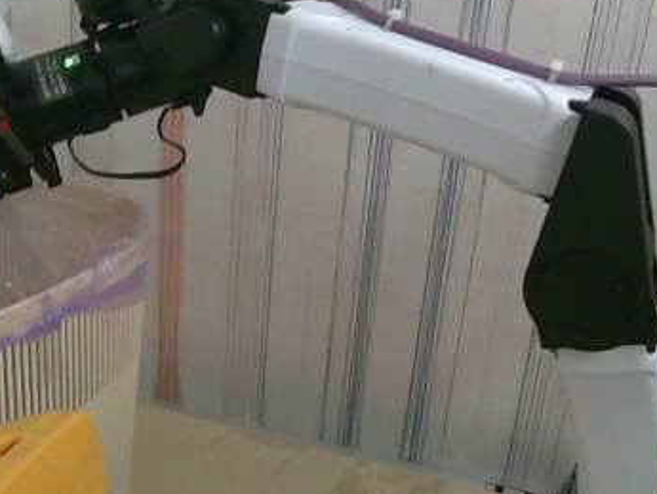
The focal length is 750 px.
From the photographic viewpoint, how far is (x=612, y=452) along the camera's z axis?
1.357 ft

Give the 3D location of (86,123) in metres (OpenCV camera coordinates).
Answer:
(-0.150, -0.078, 0.465)

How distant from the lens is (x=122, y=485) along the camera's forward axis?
0.623 m

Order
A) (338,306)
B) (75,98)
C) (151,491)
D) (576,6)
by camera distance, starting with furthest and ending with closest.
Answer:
(338,306) > (151,491) > (576,6) > (75,98)

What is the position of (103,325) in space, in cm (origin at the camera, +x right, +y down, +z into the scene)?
(-15.4, 5.3, 53.0)

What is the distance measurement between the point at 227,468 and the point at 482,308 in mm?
301

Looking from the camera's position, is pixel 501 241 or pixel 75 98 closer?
pixel 75 98

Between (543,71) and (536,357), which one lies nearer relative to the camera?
(543,71)

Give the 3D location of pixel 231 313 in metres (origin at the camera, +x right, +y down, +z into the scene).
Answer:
(-0.108, 0.073, 0.858)

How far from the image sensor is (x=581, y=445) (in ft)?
1.391

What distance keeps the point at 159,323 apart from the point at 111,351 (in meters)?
0.346

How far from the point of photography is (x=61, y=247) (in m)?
0.636

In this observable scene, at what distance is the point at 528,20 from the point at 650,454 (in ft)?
1.312

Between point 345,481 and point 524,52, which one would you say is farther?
point 345,481

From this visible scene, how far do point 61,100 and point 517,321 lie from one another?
502 mm

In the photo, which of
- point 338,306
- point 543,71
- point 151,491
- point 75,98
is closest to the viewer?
point 543,71

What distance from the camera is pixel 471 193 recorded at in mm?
726

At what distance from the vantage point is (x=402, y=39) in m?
0.392

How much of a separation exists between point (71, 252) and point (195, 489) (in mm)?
262

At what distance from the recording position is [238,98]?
757 millimetres

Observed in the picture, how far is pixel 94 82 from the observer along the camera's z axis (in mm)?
450

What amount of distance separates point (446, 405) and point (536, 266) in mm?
474

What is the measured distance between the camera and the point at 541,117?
14.15 inches
